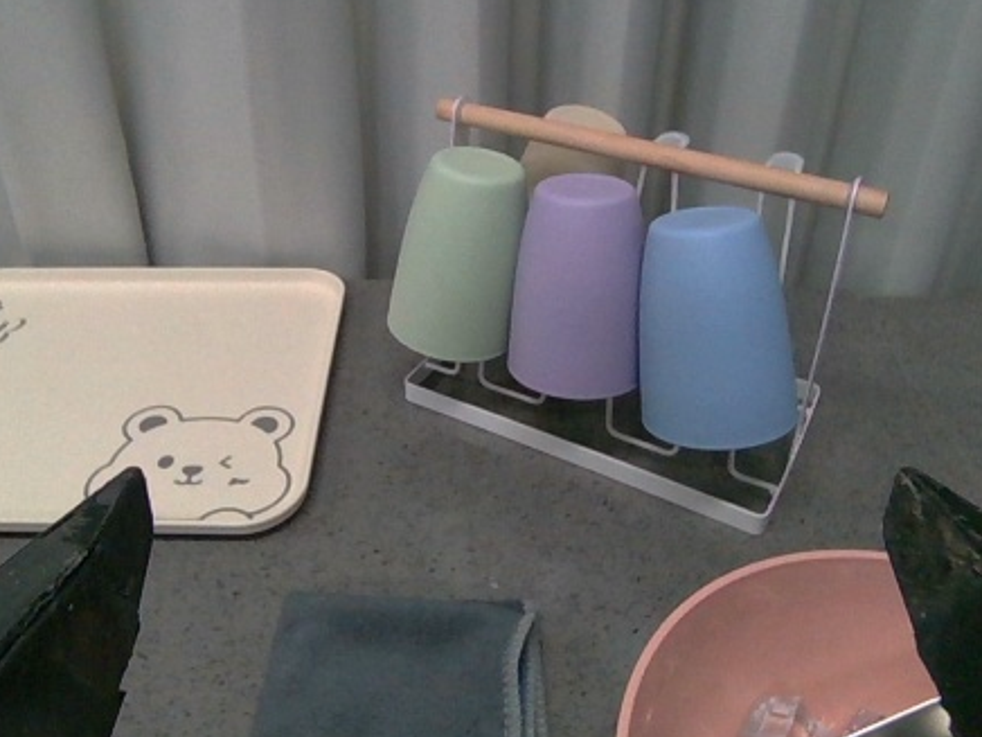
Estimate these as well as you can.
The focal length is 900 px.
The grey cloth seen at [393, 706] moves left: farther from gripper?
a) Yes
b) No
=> a
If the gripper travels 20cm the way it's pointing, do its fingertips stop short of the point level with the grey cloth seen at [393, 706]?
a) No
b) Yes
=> a
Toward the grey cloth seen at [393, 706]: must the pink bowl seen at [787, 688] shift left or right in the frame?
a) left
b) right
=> a
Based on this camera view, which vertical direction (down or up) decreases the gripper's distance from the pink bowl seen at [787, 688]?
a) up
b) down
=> b
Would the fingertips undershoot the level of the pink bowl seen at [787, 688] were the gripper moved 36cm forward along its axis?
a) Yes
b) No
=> b
